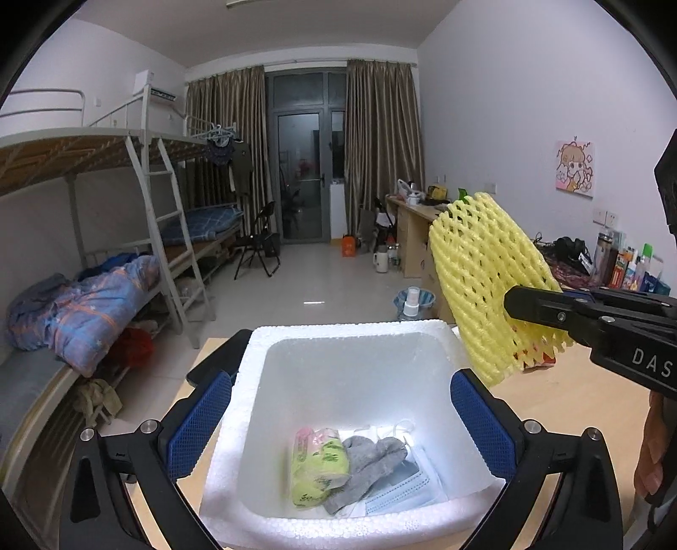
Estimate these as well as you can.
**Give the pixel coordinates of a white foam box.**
(x=350, y=338)

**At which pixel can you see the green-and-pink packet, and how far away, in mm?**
(x=317, y=470), 188 mm

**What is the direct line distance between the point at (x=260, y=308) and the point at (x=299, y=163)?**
approx 2293 mm

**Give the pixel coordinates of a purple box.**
I don't see any purple box in this image.

